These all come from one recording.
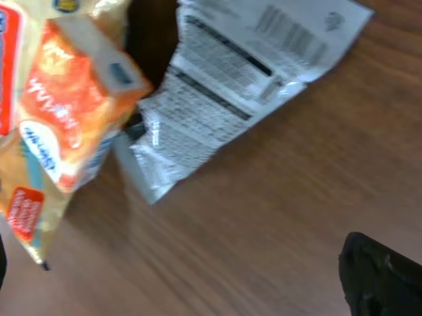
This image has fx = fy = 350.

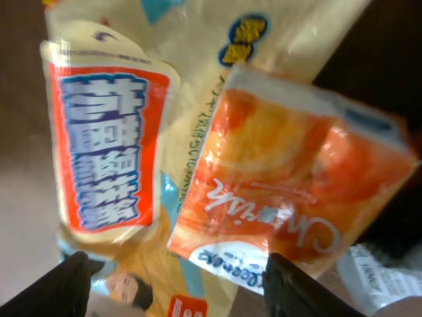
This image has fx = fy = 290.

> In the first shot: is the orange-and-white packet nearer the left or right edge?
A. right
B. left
B
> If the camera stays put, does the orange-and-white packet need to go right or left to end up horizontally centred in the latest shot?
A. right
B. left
B
